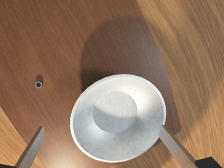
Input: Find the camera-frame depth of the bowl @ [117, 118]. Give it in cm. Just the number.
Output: 22.0
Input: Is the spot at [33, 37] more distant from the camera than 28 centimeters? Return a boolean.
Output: False
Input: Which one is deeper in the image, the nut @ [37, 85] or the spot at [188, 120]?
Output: spot at [188, 120]
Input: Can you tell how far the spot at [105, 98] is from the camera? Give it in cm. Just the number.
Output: 21.0
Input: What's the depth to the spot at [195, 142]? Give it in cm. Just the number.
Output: 27.3
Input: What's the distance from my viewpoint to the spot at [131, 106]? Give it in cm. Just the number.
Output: 22.0
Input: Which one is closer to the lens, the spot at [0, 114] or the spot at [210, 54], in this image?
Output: spot at [0, 114]
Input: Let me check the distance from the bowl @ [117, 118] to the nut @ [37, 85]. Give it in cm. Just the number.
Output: 12.4
